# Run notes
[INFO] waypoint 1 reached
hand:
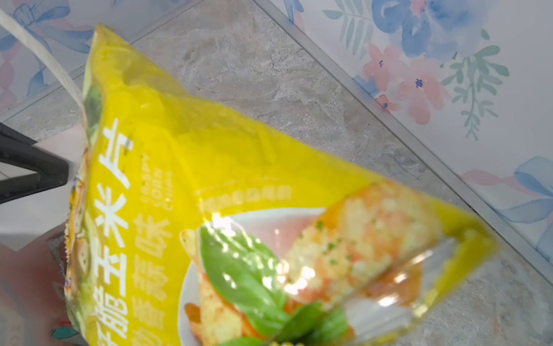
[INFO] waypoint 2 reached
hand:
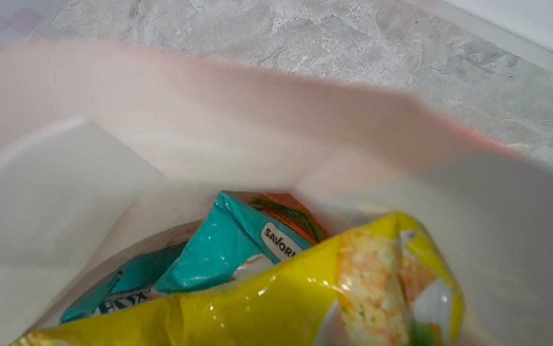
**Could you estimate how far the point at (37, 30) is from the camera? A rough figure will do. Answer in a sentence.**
Seen from the camera, the point at (37, 30) lies at a depth of 385 millimeters.

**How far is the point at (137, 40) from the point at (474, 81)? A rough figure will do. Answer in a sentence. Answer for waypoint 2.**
The segment joining the point at (137, 40) and the point at (474, 81) has a length of 382 millimeters.

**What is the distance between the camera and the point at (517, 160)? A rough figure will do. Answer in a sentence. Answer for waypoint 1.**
Measured from the camera, the point at (517, 160) is 453 millimeters away.

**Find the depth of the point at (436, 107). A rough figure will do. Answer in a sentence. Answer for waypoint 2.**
Looking through the camera, the point at (436, 107) is about 351 millimeters away.

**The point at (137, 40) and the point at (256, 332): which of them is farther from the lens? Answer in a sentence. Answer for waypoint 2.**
Checking the point at (137, 40) against the point at (256, 332), the farther from the camera turns out to be the point at (137, 40).

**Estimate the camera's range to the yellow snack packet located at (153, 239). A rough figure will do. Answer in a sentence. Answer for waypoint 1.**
The distance between the lens and the yellow snack packet located at (153, 239) is 79 millimeters.

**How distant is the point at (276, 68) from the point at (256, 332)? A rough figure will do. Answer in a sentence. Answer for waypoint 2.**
The point at (256, 332) and the point at (276, 68) are 320 millimeters apart.

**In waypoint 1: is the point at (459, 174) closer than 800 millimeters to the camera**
yes

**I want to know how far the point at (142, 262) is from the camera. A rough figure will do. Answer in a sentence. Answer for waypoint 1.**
Seen from the camera, the point at (142, 262) lies at a depth of 81 millimeters.

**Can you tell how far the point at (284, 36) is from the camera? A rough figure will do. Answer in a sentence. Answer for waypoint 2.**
Seen from the camera, the point at (284, 36) lies at a depth of 375 millimeters.

